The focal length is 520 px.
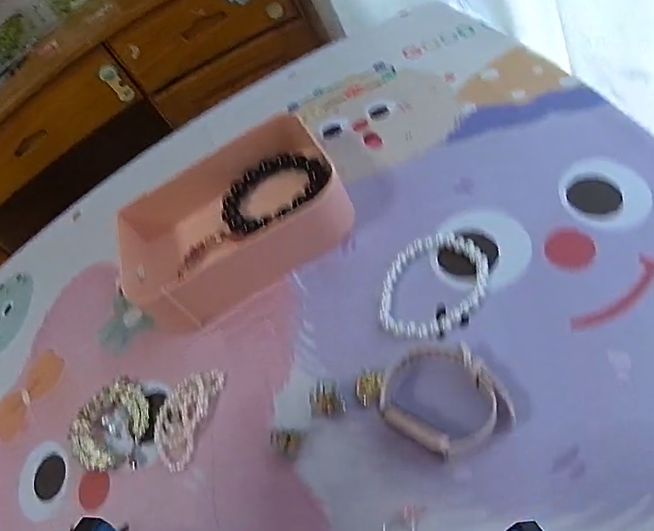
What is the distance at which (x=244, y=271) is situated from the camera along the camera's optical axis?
1.188ft

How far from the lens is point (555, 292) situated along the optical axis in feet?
0.969

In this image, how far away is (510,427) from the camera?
257 mm

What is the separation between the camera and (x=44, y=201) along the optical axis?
1.059m

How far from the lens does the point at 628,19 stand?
294mm

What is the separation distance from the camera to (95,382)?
395mm

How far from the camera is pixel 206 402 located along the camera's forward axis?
33.8 cm

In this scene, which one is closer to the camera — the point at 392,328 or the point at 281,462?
the point at 281,462

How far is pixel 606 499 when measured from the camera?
215 mm

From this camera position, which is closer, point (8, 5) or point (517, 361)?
point (517, 361)

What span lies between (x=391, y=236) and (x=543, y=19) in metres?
0.258

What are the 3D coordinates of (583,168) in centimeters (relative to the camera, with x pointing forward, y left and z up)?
(34.5, -18.4, 7.9)

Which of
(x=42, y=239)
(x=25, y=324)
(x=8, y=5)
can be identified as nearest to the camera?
(x=25, y=324)

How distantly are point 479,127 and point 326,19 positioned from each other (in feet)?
1.803

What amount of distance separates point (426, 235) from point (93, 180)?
3.063ft

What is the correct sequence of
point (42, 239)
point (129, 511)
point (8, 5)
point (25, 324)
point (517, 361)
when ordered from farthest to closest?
1. point (8, 5)
2. point (42, 239)
3. point (25, 324)
4. point (129, 511)
5. point (517, 361)

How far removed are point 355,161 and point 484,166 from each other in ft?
0.353

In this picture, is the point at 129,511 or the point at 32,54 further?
the point at 32,54

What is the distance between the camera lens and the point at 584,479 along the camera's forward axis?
226 millimetres

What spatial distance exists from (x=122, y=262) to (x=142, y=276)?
0.023 meters

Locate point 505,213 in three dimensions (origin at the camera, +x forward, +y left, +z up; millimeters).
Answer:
(344, -121, 40)

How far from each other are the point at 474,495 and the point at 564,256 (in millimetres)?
160

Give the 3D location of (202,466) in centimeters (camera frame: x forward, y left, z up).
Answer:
(31.1, 8.0, -12.7)
